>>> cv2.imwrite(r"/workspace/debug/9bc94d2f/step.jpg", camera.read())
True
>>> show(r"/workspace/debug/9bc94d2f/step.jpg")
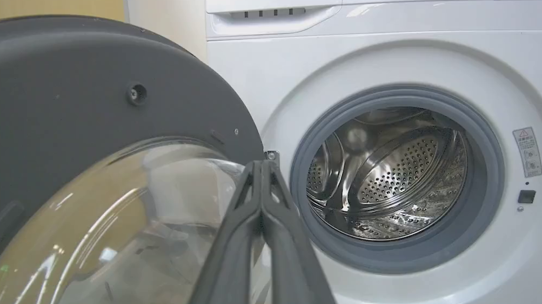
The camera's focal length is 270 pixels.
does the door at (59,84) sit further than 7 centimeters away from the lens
Yes.
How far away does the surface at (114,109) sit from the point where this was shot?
Maybe 18.0 centimeters.
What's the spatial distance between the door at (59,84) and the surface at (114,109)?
The distance is about 3.6 centimeters.
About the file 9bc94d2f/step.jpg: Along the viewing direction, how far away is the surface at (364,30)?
36.6 centimeters.
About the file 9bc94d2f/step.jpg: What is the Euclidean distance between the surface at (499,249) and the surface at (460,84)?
Straight line: 29.1 centimeters.
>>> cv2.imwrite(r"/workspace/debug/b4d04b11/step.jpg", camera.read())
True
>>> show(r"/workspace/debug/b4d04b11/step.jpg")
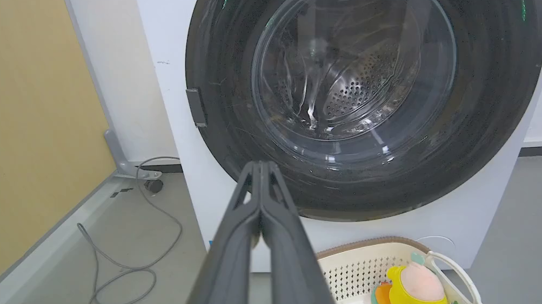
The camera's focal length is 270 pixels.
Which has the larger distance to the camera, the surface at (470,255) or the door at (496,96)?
The surface at (470,255) is further.
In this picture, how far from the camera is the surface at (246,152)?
About 45.2 centimeters.
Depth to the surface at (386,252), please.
That's 55.3 centimeters.
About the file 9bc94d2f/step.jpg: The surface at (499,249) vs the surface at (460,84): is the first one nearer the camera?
No.
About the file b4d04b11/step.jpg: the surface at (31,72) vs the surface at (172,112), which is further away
The farther one is the surface at (31,72).
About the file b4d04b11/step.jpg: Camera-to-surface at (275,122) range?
48.0 centimeters, roughly.
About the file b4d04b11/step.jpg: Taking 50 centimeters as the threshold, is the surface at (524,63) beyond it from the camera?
No.
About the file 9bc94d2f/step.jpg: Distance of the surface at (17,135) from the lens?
I'd say 13.6 centimeters.
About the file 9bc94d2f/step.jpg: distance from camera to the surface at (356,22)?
I'd say 36.6 centimeters.
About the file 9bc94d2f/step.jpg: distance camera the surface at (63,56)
Close to 14.8 centimeters.
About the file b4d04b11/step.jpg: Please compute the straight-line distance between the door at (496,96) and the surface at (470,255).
My estimate is 39.2 centimeters.
